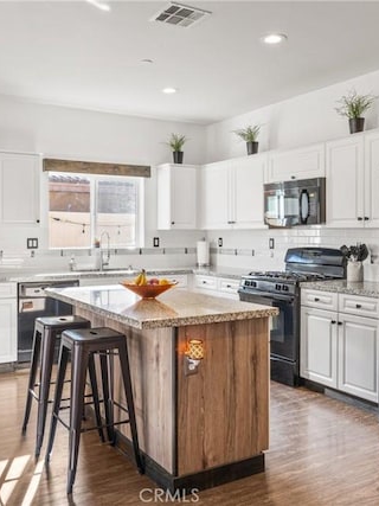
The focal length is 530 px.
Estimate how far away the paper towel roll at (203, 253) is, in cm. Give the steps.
Opposite edges: (202, 239), (203, 267)
Real span ≈ 34.8 cm
Span in the image = sqrt((203 - 202)^2 + (267 - 239)^2) = 28 px
Distance = focal length * real span / span in the image = 530 * 34.8 / 28 = 658.7 cm
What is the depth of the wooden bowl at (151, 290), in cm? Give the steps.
Opposite edges: (122, 284), (175, 285)
Real span ≈ 32.8 cm
Span in the image = sqrt((175 - 122)^2 + (285 - 284)^2) = 53 px
Distance = focal length * real span / span in the image = 530 * 32.8 / 53 = 328.0 cm
